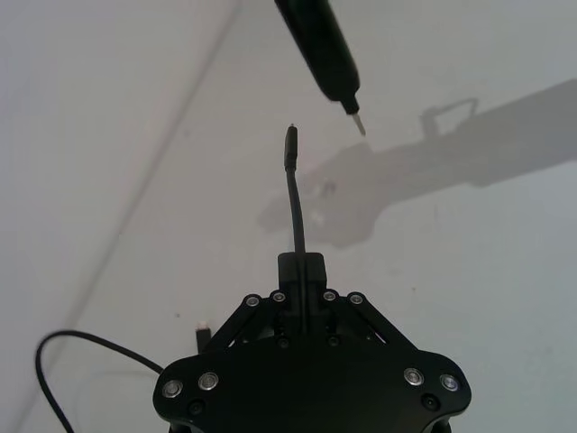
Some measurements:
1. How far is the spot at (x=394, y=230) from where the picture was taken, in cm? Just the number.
23.6
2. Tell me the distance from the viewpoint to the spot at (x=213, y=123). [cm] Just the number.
41.5
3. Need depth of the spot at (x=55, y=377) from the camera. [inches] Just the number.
11.7
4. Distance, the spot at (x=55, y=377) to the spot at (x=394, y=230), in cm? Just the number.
30.3
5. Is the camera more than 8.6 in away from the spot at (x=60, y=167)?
Yes.
